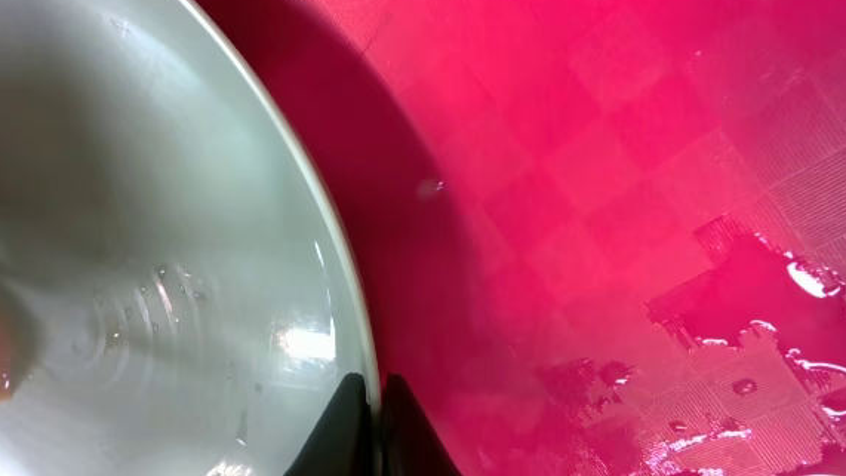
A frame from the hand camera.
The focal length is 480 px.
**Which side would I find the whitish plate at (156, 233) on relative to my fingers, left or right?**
left

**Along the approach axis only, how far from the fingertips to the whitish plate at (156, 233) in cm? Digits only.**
2.0

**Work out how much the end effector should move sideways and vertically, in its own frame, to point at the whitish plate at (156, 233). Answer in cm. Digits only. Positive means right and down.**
(-4.6, -2.6)

